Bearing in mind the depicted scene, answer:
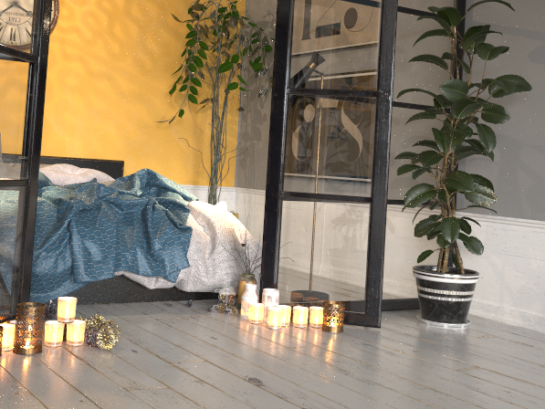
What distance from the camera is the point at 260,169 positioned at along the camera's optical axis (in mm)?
6993

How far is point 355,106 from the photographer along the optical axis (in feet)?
13.9

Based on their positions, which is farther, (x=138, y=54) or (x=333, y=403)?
(x=138, y=54)

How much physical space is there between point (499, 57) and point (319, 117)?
130cm

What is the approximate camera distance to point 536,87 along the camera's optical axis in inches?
181

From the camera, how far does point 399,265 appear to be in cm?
490

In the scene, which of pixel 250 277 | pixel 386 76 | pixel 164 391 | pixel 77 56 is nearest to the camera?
pixel 164 391

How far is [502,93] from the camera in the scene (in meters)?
4.31

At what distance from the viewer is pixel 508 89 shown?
3.90 metres

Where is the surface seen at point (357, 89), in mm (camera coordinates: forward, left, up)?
(4239, -447, 604)

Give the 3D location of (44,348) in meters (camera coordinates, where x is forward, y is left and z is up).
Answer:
(3.34, 0.93, -0.59)

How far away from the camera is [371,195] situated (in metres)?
4.24

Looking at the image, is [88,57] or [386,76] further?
[88,57]

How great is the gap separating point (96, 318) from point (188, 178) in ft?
11.7

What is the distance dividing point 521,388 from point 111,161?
4118 mm

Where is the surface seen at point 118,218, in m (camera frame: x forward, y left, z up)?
(4.53, 0.87, -0.08)

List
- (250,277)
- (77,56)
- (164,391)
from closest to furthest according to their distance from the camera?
1. (164,391)
2. (250,277)
3. (77,56)

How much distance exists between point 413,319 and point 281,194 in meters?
1.05

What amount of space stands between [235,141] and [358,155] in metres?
3.15

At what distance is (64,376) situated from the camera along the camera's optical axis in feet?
9.71

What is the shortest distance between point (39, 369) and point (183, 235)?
5.27ft

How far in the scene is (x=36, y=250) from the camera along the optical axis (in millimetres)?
4024

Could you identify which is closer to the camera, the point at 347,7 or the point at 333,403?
the point at 333,403
